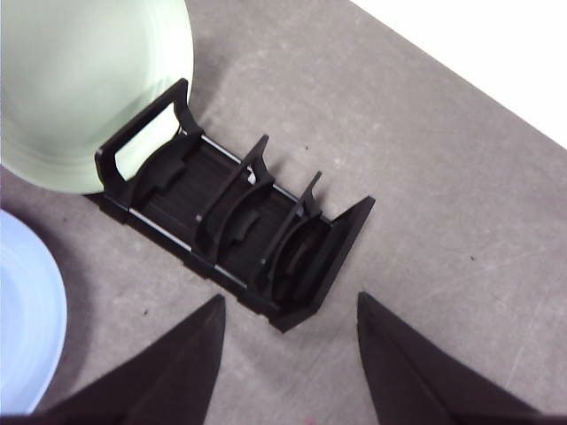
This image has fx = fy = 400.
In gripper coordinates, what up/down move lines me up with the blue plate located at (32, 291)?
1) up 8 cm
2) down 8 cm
2) down 8 cm
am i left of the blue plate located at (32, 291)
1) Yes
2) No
2) No
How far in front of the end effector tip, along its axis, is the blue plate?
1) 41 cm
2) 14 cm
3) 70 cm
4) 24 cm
2) 14 cm
